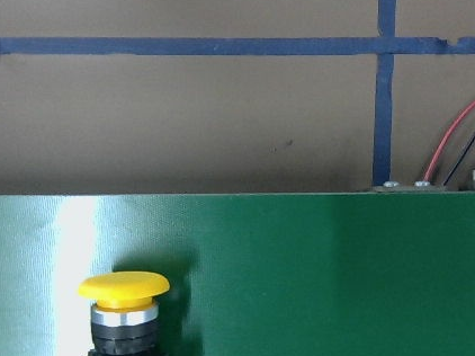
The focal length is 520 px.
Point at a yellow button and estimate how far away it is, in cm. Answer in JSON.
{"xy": [125, 291], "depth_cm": 23.0}
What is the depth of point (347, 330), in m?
0.249
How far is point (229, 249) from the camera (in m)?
0.250
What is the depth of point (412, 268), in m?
0.246
